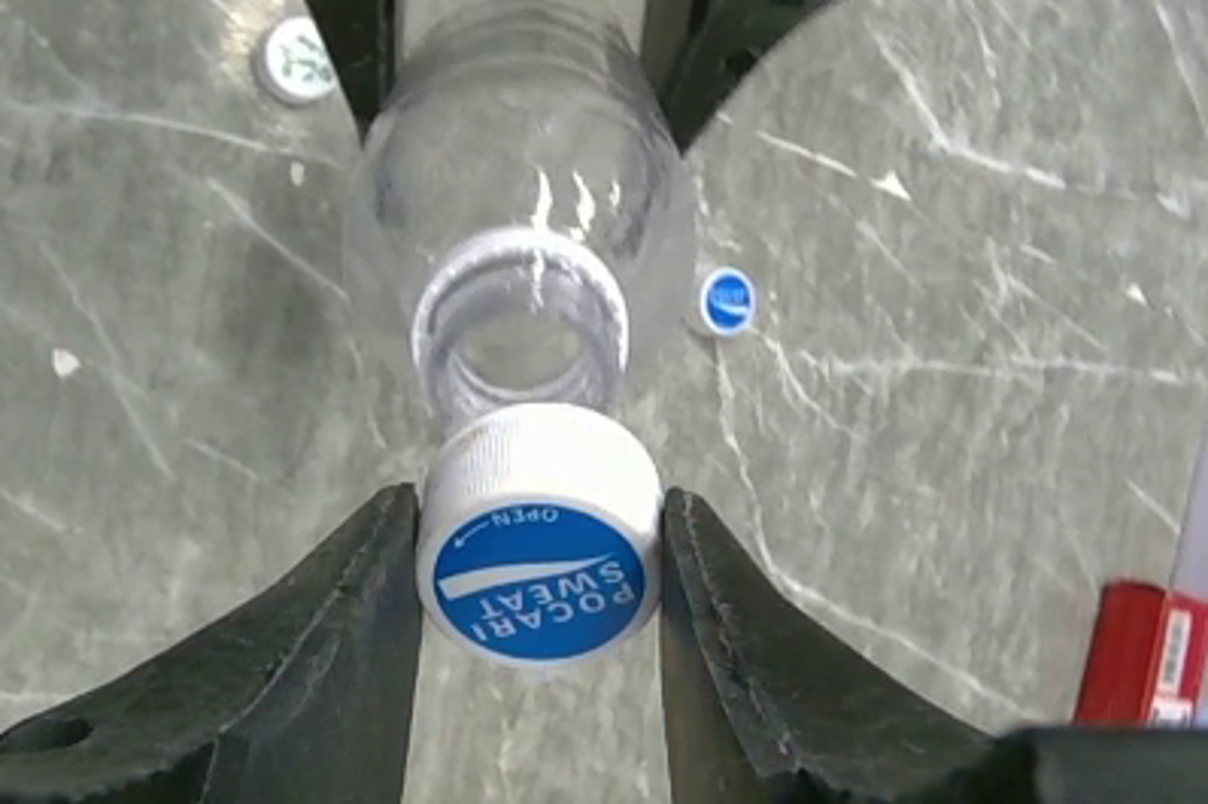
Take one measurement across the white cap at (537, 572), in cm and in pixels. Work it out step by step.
True span ≈ 3.2 cm
Opposite edges: (534, 666), (545, 405)
Span in the image = √((545 - 534)² + (666 - 405)²) = 261 px
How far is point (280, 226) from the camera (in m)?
0.443
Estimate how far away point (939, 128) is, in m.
0.599
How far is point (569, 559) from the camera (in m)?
0.137
